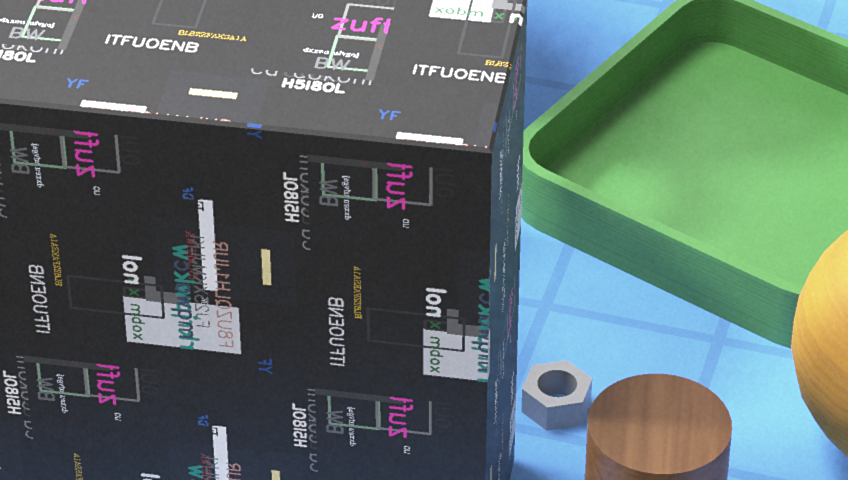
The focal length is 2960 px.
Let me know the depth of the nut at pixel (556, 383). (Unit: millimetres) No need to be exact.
764 millimeters.

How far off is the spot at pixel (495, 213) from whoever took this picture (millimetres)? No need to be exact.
634 millimeters.

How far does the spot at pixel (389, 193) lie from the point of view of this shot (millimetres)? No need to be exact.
625 millimeters.

